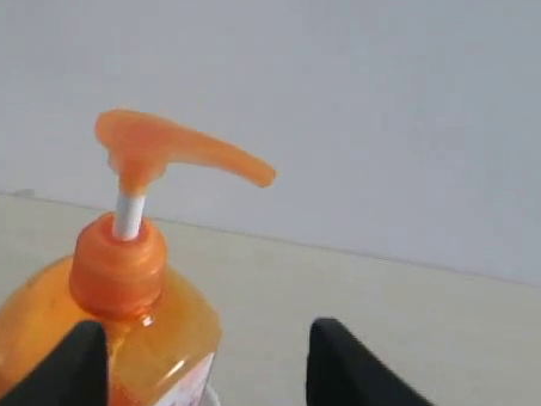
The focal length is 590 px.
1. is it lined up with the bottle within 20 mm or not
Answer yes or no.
no
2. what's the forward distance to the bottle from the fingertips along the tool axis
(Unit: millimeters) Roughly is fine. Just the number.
91
